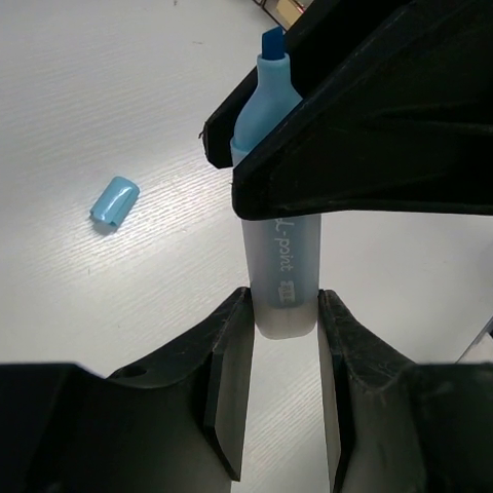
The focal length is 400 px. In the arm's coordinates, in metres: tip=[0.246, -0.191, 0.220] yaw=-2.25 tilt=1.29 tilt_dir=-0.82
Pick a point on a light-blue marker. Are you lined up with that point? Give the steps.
Light-blue marker: pixel (281, 247)
Spot straight below the gripper: (286, 296)
Gap right in the image ≈ -0.020 m
Gap up in the image ≈ 0.001 m
Image right, in the arm's axes = (cos(yaw), sin(yaw)) = (cos(-2.25), sin(-2.25)) = (-0.628, -0.778)
Image up, in the arm's axes = (-sin(yaw), cos(yaw)) = (0.778, -0.628)
Move = gap right × image right + gap up × image up = -0.020 × (-0.628, -0.778) + 0.001 × (0.778, -0.628) = (0.013, 0.015) m
New position = tip + move = (0.246, -0.191) + (0.013, 0.015) = (0.259, -0.176) m
Length of the move = √(0.013² + 0.015²) = 0.01985 m
Lined up (within 0.02 m)? 0.01985 < 0.02, so yes
